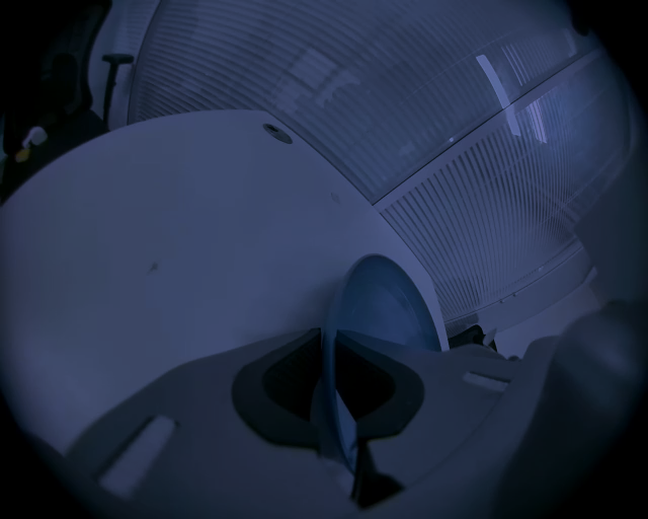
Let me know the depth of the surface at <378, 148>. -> About 33.1 cm
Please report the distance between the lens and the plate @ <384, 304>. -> About 17.8 cm
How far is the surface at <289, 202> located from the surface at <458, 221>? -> About 56.2 cm
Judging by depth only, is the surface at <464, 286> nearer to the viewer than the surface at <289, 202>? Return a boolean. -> False
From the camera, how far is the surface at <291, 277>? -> About 12.5 cm
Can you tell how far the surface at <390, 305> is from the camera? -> About 18.6 cm
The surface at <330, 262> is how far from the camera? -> About 16.9 cm
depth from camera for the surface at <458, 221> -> About 41.7 cm
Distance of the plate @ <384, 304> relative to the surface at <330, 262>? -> About 8.6 cm
